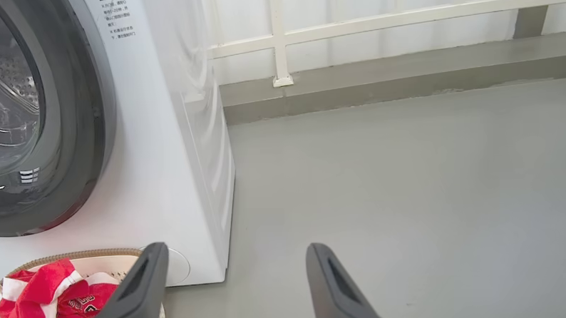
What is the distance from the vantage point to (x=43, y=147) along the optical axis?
17.46 inches

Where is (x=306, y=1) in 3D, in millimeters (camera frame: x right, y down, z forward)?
(74, -555, 1335)

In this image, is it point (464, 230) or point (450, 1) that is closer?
point (464, 230)

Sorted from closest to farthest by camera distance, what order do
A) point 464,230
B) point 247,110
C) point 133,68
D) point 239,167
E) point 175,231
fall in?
1. point 133,68
2. point 175,231
3. point 464,230
4. point 239,167
5. point 247,110

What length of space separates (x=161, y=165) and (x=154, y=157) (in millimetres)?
16

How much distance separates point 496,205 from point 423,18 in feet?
2.705

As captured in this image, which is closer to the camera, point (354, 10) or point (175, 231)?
point (175, 231)

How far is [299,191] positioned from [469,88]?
76.7 cm

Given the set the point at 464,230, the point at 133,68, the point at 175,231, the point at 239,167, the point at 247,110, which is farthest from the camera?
the point at 247,110

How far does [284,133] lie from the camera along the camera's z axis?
1.181 metres

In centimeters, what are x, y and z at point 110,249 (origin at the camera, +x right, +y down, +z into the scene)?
(-30.1, 15.8, 56.6)

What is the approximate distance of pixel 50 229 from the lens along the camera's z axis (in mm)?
498

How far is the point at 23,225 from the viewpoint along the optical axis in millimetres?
481

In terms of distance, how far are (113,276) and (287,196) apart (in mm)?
454

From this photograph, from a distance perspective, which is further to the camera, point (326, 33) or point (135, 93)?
point (326, 33)

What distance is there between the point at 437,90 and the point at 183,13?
994 millimetres

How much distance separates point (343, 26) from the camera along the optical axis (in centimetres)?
132.7

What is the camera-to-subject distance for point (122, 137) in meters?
0.471

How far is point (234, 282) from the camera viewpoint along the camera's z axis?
25.77 inches

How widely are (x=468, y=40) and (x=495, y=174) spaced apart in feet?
2.799

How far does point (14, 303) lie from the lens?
491mm

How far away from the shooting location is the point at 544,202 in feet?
2.516

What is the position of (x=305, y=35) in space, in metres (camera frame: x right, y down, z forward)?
(0.072, -0.435, 1.322)
